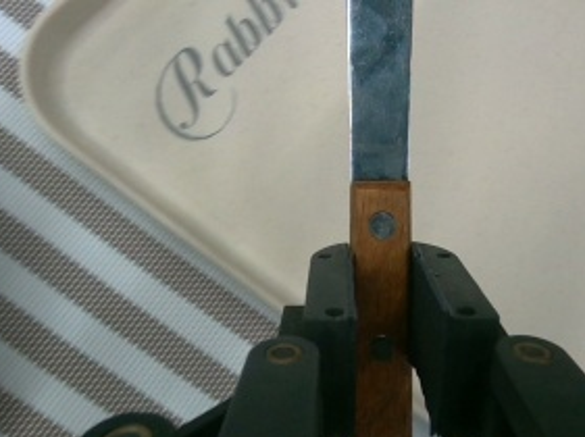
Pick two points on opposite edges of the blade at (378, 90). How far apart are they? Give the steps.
Actual size ~ 1.1 cm
Edges: (350, 90), (409, 90)
Apparent size = 409 - 350 = 59 px
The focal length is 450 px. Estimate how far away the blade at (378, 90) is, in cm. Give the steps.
Depth = focal length * actual size / apparent size = 450 * 1.1 / 59 = 8.4 cm
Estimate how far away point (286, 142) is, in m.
0.17
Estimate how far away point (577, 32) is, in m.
0.21
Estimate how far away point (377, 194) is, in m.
0.09
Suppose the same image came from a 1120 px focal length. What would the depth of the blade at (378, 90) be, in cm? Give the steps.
Depth = focal length * actual size / apparent size = 1120 * 1.1 / 59 = 20.9 cm
